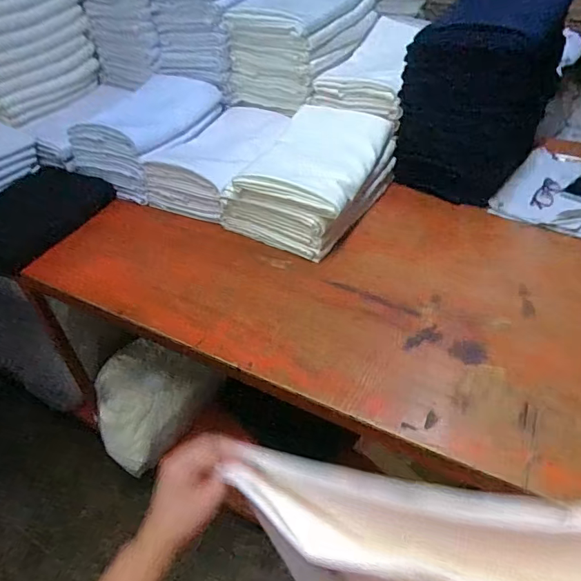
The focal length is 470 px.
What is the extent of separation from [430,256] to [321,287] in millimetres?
258

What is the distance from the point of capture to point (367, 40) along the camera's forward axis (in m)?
1.415

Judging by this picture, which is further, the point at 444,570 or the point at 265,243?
the point at 265,243

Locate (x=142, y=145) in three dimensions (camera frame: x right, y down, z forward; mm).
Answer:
(-386, -377, 1214)

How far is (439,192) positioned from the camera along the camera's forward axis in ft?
3.907

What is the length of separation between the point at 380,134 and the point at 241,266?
48.5 centimetres

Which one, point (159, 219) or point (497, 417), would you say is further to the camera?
point (159, 219)

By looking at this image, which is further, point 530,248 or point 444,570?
point 530,248

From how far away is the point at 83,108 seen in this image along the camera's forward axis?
1.465m

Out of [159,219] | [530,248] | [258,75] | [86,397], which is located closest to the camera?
[530,248]

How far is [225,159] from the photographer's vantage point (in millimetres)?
1178

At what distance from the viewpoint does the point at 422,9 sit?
141.4 cm

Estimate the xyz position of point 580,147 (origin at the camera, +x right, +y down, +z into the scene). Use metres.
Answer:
(0.877, -0.433, 1.407)

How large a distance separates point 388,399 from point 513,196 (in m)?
0.703

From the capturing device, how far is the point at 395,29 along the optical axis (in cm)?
142.1

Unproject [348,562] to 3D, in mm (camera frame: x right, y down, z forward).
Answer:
(51, 239, 410)

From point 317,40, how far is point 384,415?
990mm

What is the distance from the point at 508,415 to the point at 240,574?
483mm

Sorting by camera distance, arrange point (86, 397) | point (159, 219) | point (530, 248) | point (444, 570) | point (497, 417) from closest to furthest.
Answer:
point (444, 570) → point (497, 417) → point (530, 248) → point (159, 219) → point (86, 397)

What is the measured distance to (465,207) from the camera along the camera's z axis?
45.64 inches

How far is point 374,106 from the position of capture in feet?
3.913

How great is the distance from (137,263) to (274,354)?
46.3cm

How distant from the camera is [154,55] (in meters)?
1.453
